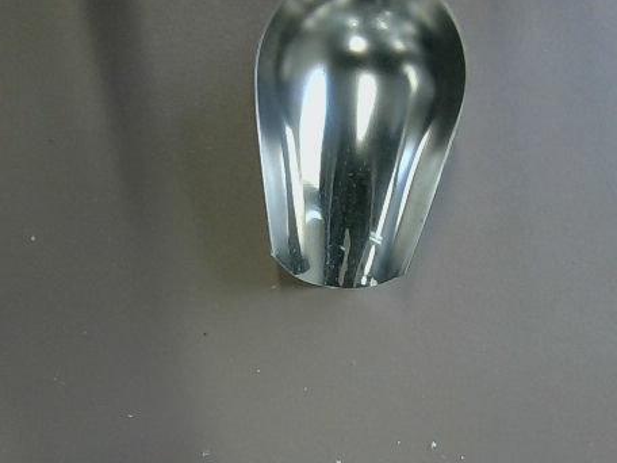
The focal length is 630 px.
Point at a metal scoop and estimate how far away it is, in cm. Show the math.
Location: (360, 140)
Opposite edges: (257, 142), (451, 142)
Apparent size = 451 − 257 = 194 px
True size ≈ 9.6 cm
Distance = focal length × true size / apparent size = 630 × 9.6 / 194 = 31.2 cm
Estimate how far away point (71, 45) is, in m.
0.312
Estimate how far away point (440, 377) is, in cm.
34.2
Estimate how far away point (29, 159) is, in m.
0.314
